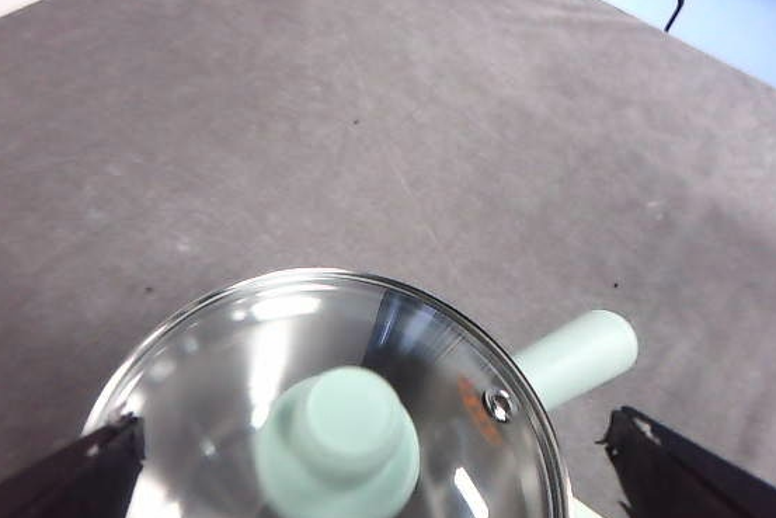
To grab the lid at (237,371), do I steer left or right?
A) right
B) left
B
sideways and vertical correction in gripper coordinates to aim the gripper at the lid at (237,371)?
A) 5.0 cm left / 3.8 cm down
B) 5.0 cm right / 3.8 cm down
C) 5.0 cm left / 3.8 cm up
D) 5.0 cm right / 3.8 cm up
A
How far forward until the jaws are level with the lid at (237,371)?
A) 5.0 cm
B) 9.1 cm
B
